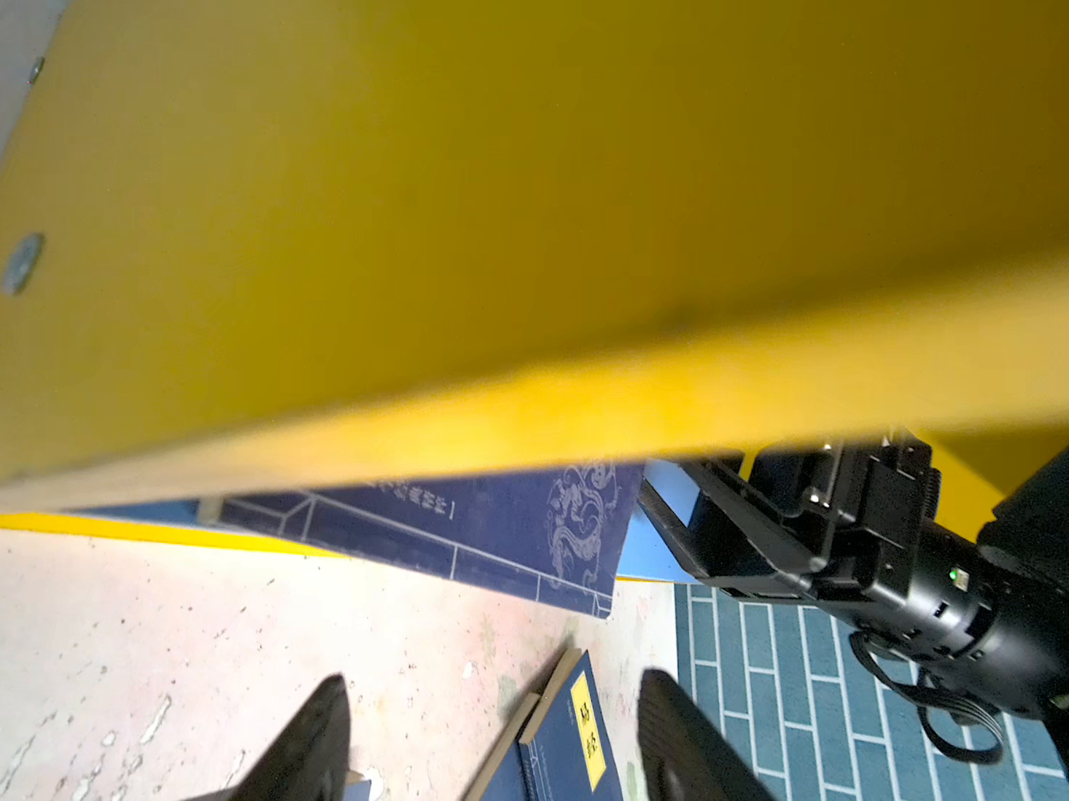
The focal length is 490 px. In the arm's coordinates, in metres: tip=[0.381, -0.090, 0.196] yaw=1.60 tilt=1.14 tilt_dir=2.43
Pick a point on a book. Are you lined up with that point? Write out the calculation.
Book: pixel (563, 744)
Spot straight below the gripper: (99, 623)
Offset right in the image ≈ 0.338 m
Offset up in the image ≈ -0.124 m
Image right, in the arm's axes = (cos(yaw), sin(yaw)) = (cos(1.60), sin(1.60)) = (-0.029, 1.000)
Image up, in the arm's axes = (-sin(yaw), cos(yaw)) = (-1.000, -0.029)
Move = offset right * image right + offset up * image up = 0.338 * (-0.029, 1.000) + (-0.124) * (-1.000, -0.029) = (0.114, 0.342) m
Goal = tip + move = (0.381, -0.090) + (0.114, 0.342) = (0.495, 0.252) m
Length of the move = sqrt(0.114^2 + 0.342^2) = 0.360 m
Lined up (within 0.02 m)? 0.360 >= 0.02, so no
